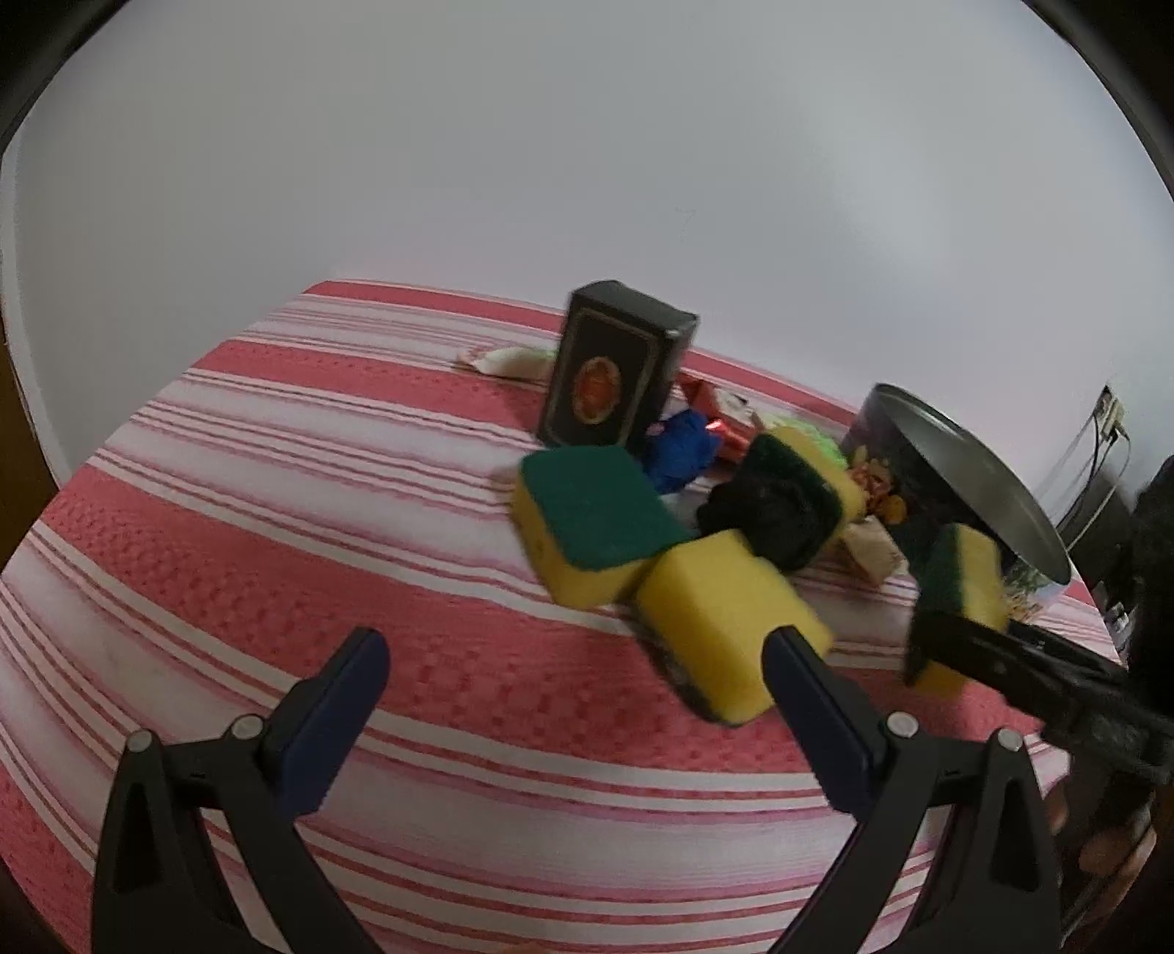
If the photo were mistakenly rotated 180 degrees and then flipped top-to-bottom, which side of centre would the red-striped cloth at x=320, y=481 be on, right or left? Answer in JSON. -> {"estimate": "right"}
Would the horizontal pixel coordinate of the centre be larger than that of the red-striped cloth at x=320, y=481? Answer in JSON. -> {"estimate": "yes"}
